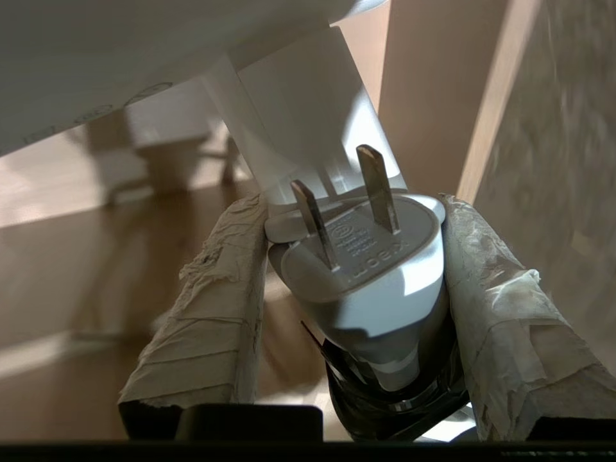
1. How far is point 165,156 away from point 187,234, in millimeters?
They're about 70 mm apart.
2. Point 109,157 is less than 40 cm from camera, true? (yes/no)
yes
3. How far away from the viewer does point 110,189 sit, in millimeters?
The depth is 329 mm.
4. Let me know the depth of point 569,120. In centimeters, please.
I'd estimate 31.5 cm.
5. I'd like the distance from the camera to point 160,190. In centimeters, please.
Maybe 34.3 cm.
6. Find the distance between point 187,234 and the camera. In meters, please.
Depth: 0.314 m.
